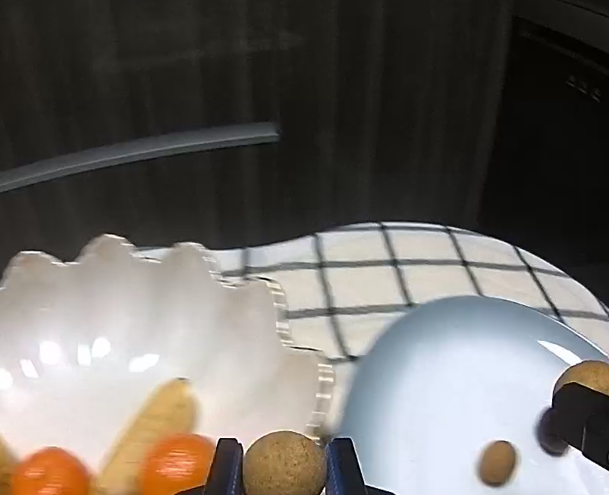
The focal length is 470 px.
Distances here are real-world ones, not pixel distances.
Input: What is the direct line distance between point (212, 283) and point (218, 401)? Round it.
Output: approximately 7 cm
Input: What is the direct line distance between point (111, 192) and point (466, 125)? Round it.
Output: approximately 67 cm
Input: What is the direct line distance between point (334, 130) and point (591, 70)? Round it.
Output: approximately 45 cm
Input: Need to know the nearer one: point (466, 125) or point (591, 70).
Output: point (591, 70)
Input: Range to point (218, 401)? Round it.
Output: approximately 26 cm
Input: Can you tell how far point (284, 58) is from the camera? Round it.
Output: approximately 72 cm
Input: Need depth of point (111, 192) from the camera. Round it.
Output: approximately 78 cm
